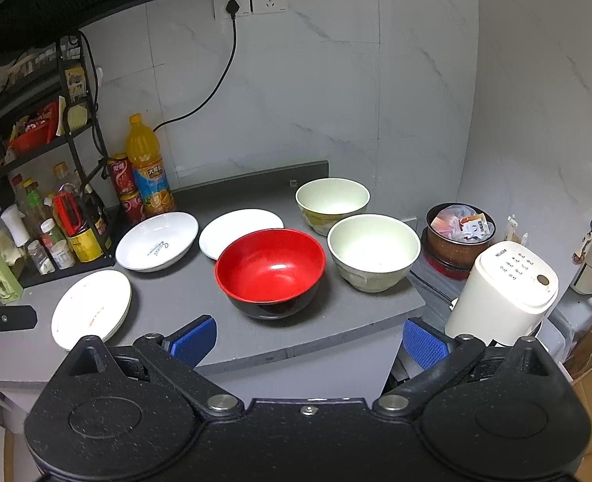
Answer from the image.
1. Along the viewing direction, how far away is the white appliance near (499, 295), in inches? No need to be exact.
around 17in
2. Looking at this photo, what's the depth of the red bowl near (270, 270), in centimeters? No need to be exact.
around 48cm
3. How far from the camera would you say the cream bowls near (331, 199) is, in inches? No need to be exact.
around 24in
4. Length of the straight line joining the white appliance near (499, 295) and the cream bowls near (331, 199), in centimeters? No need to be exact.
around 40cm
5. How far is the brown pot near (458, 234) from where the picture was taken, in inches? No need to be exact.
around 28in
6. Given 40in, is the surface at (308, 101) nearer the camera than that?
yes
